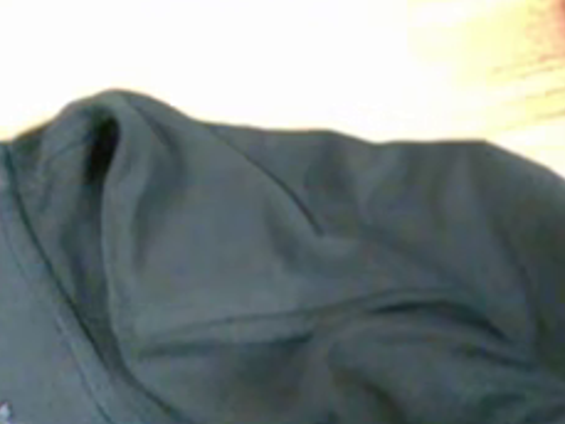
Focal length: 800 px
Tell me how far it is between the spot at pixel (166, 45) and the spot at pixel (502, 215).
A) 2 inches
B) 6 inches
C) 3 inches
B
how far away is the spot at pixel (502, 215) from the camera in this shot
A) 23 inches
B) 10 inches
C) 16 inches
B
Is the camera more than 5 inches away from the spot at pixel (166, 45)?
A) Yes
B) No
A
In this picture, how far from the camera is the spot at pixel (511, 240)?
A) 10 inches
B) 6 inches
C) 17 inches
A
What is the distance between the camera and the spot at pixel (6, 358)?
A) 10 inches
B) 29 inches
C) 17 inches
A
